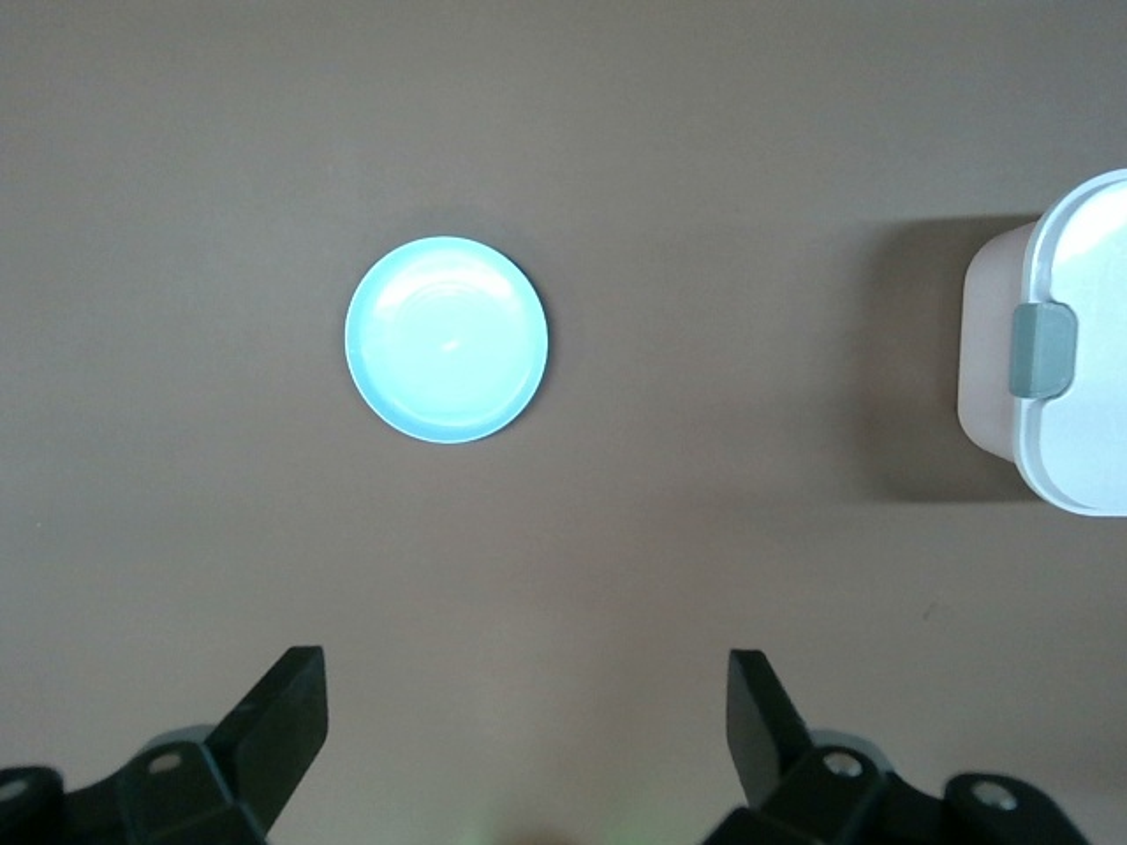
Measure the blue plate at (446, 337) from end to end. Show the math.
True size ≈ 18.6 cm
Endpoints: (446, 236), (446, 442)
Size in pixels = 442 − 236 = 206 px
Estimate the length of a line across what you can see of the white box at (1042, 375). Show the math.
True size ≈ 19.5 cm
Endpoints: (1042, 217), (1042, 497)
Size in pixels = 497 − 217 = 280 px
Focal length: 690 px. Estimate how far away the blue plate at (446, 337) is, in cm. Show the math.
Depth = focal length × true size / size in pixels = 690 × 18.6 / 206 = 62.3 cm
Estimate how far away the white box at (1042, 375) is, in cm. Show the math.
Depth = focal length × true size / size in pixels = 690 × 19.5 / 280 = 48.1 cm
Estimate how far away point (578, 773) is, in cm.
69.5
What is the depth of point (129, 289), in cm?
64.0
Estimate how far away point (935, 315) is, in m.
0.612
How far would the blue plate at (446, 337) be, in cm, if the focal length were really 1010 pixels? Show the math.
Depth = focal length × true size / size in pixels = 1010 × 18.6 / 206 = 91.2 cm
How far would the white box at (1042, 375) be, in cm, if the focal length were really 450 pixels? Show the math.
Depth = focal length × true size / size in pixels = 450 × 19.5 / 280 = 31.3 cm
